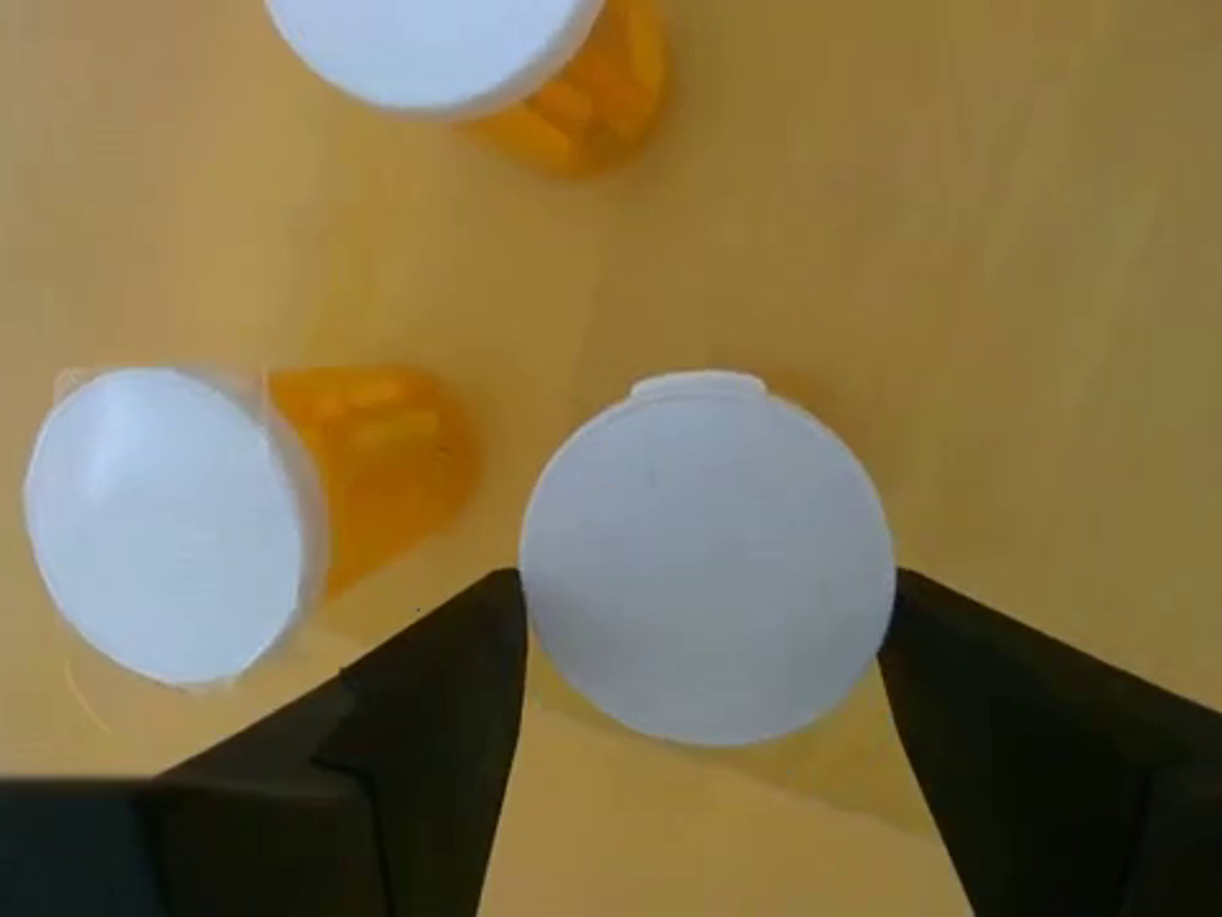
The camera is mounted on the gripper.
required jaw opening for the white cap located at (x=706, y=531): 44 mm
